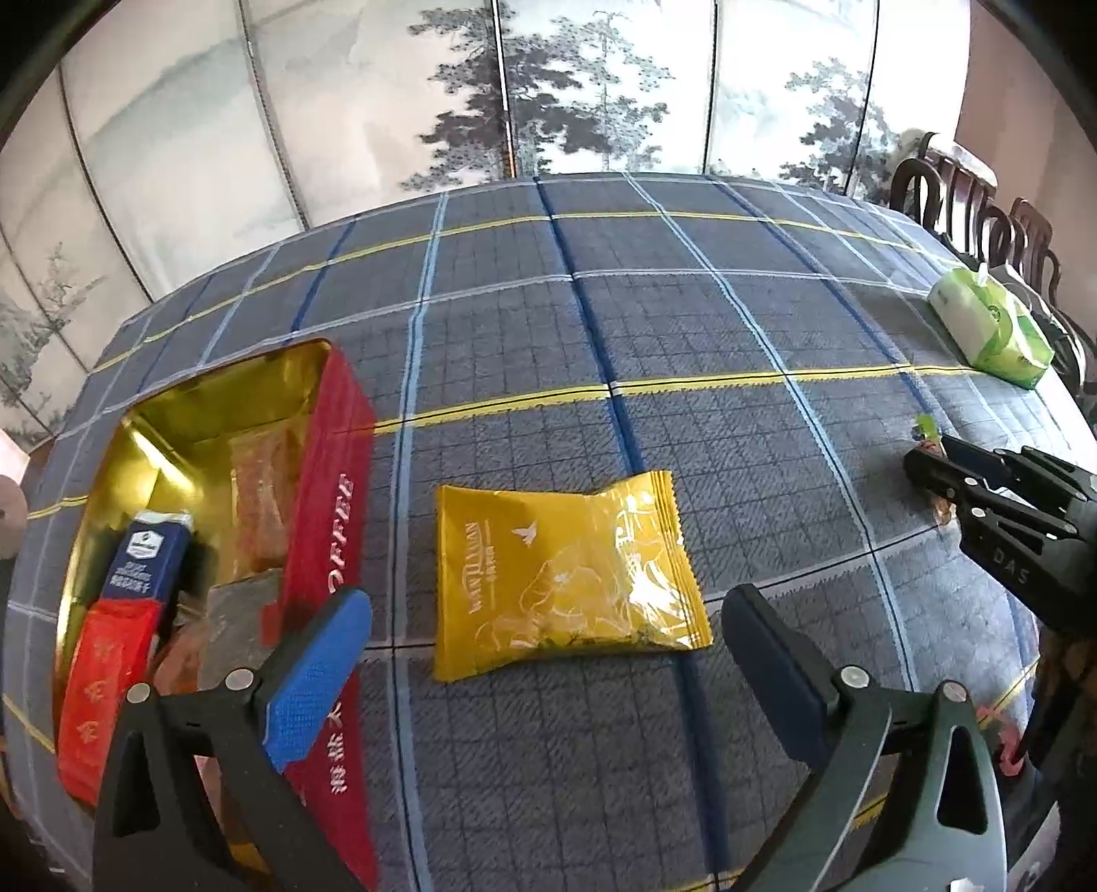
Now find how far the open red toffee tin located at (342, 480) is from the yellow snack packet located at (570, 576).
Around 9.7 cm, point to point.
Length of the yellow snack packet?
Probably 9.5 cm.
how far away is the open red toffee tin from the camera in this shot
It's about 15.6 cm away.
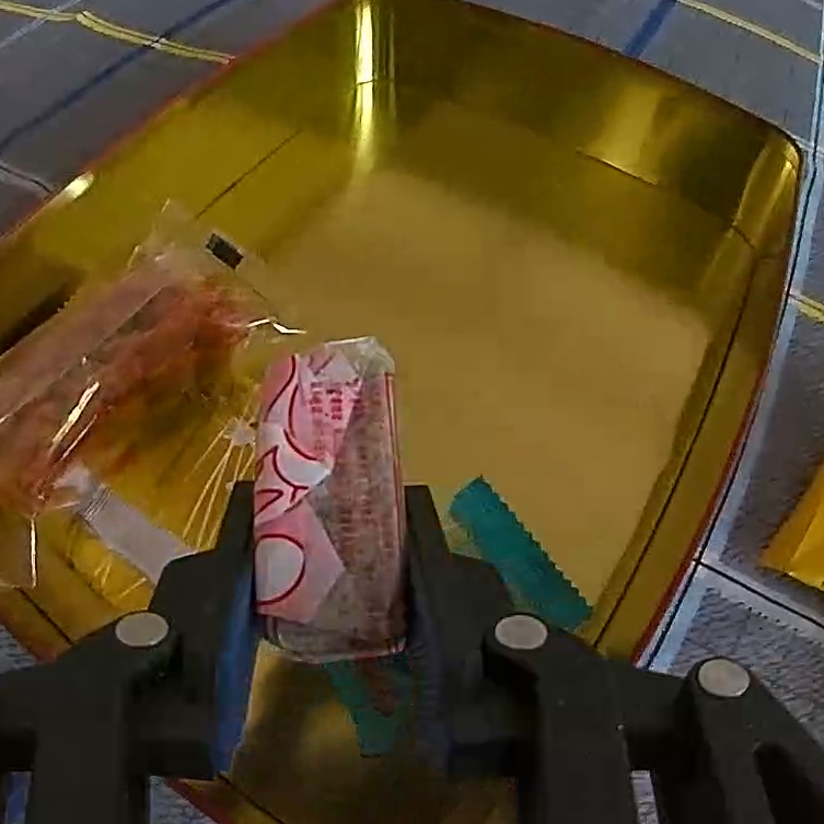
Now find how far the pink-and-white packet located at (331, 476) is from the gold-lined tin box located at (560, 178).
Around 17.5 cm, point to point.
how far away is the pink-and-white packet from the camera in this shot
It's about 10.2 cm away.
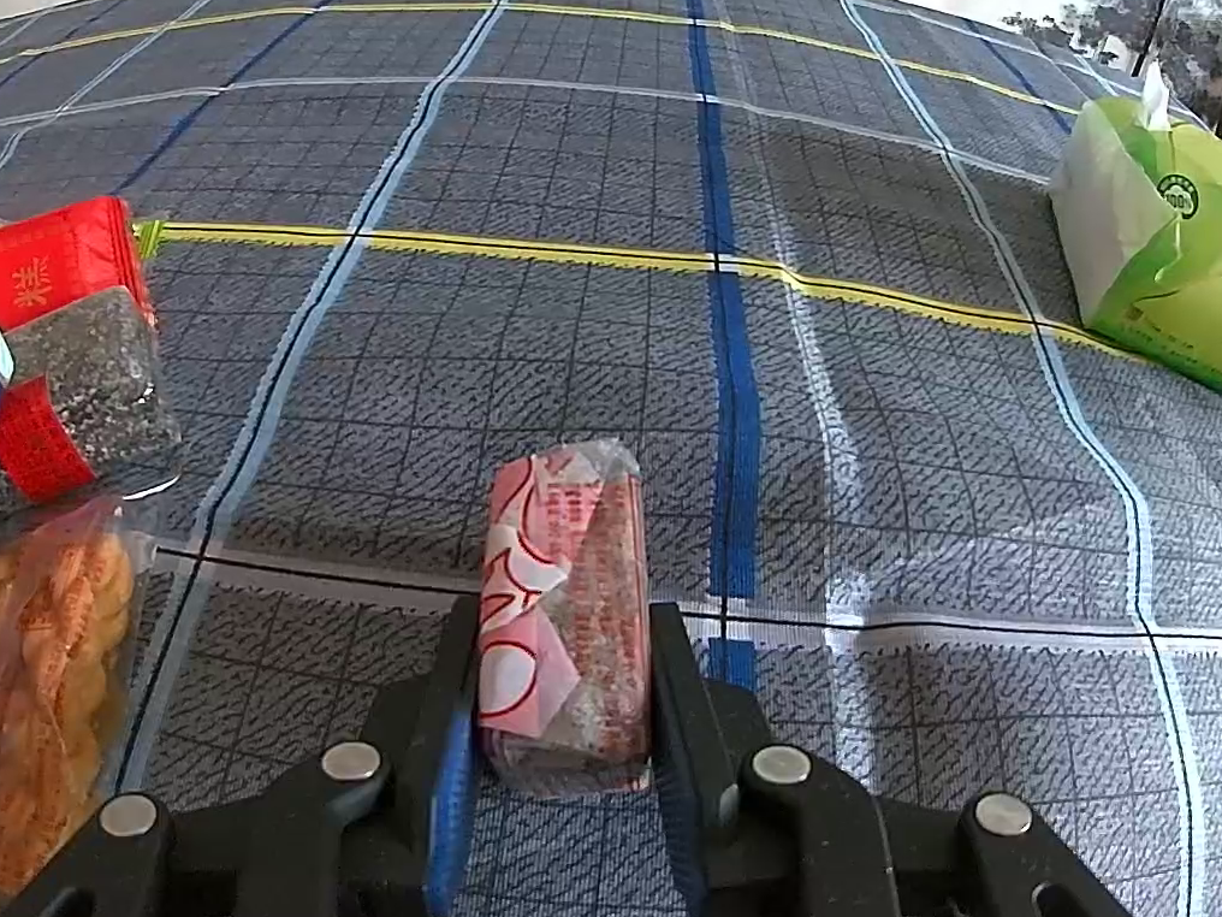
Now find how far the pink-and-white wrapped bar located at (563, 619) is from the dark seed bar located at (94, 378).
Around 11.1 cm, point to point.
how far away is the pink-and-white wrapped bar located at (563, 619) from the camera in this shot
It's about 9.9 cm away.
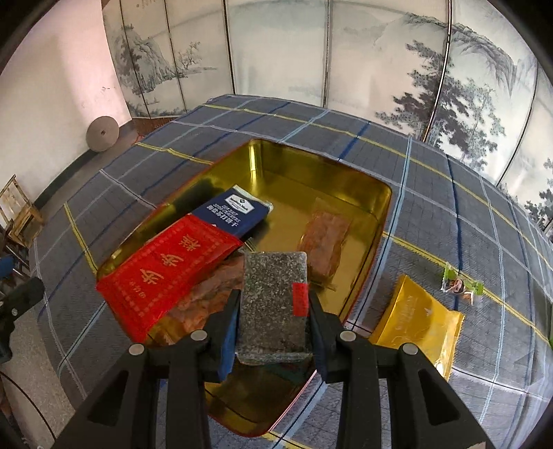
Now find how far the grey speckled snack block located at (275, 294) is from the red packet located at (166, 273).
Around 7.8 cm, point to point.
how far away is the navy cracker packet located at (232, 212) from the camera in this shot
It's about 19.8 cm away.
